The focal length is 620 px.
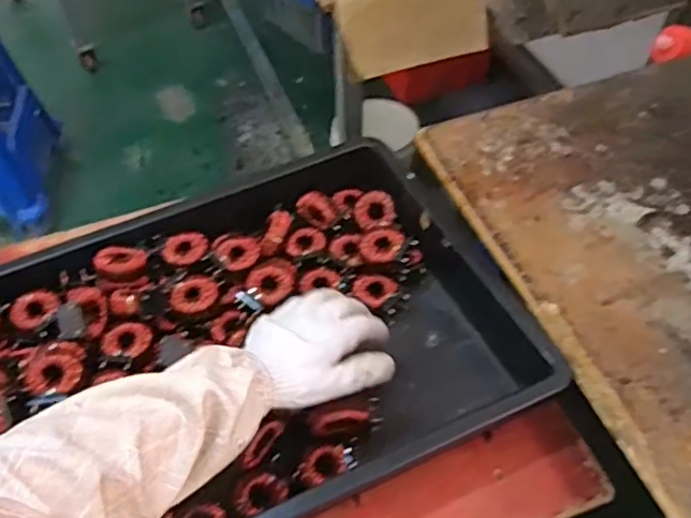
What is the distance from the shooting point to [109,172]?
175.5 centimetres

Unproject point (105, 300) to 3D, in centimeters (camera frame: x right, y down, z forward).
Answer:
(-24.0, 4.2, 60.5)

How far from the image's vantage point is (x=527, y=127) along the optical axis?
28.99 inches

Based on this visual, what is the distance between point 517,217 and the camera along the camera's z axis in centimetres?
65.1

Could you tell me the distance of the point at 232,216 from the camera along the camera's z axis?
0.698 meters

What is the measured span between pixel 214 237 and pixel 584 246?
0.391 metres

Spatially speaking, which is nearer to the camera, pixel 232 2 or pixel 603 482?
pixel 603 482

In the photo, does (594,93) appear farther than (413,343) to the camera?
Yes

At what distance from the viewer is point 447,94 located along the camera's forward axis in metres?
1.846

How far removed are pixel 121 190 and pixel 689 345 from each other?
5.058 ft

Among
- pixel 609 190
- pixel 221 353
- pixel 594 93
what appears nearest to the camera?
pixel 221 353

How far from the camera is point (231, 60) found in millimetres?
2045

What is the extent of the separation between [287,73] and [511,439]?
173.6 centimetres

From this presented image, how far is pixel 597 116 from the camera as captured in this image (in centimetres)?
74.2

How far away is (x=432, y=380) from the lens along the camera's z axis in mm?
614

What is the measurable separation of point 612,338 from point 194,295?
0.397m

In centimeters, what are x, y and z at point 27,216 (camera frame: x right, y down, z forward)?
(-82.1, -11.0, 156.5)

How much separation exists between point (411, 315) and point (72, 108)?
5.618 feet

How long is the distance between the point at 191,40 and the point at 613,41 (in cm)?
126.2

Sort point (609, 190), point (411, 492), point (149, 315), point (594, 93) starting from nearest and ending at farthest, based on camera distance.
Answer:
point (411, 492)
point (149, 315)
point (609, 190)
point (594, 93)

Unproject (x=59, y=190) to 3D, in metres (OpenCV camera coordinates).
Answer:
(-0.797, -0.190, 1.699)

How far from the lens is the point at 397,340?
63.0 cm
